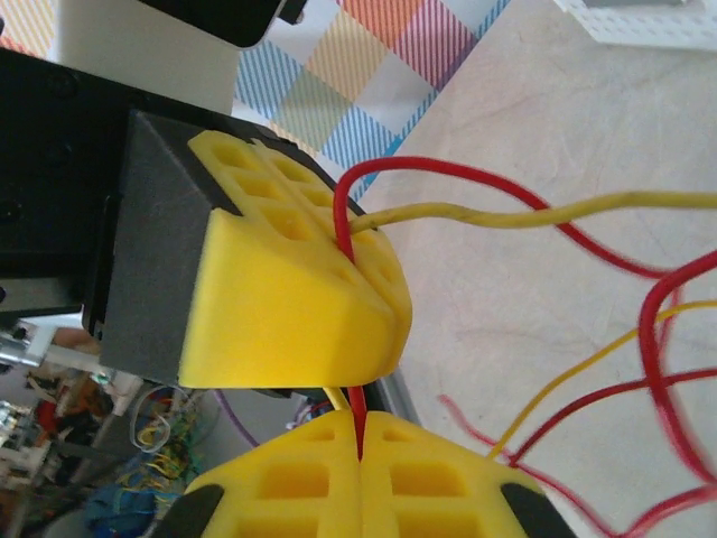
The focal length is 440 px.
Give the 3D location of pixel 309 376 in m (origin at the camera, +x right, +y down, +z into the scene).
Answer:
(-0.008, 0.019, 0.081)

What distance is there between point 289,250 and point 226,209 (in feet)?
0.04

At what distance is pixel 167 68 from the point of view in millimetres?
116

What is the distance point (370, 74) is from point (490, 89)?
0.19 m

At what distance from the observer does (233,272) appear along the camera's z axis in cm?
7.4

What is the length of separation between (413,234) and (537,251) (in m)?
0.17

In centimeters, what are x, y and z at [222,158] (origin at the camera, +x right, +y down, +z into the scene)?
(-2.9, -2.4, 9.6)

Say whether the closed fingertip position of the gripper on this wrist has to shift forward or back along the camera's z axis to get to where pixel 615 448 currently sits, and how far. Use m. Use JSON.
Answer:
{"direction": "forward", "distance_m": 0.157}

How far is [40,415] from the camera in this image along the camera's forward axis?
132.72 inches

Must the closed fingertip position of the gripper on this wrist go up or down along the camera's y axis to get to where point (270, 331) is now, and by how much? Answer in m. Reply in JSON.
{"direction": "up", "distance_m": 0.024}

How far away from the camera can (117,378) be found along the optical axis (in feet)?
4.12

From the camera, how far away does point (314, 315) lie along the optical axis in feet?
0.26

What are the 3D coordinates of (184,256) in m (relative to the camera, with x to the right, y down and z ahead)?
(-0.031, -0.003, 0.080)

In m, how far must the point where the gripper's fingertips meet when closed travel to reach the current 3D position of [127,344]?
0.05

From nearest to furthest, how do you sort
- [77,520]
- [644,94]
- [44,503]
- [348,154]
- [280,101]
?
[644,94]
[280,101]
[348,154]
[77,520]
[44,503]

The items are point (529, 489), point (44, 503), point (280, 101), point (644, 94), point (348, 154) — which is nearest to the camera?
point (529, 489)

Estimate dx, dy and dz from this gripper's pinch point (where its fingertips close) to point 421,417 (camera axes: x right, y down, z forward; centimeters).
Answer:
(5.8, 9.2, 28.7)

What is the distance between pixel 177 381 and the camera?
0.08 meters

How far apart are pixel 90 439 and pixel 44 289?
425.8 cm

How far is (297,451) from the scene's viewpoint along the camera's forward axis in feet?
0.24

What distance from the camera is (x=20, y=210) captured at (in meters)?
0.10

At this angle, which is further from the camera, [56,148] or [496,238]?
[496,238]

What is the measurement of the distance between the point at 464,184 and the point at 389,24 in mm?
279

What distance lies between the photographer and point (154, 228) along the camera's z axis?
0.09m

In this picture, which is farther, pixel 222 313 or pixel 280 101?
pixel 280 101

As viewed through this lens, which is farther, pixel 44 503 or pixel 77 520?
pixel 44 503

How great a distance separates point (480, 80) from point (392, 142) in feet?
0.60
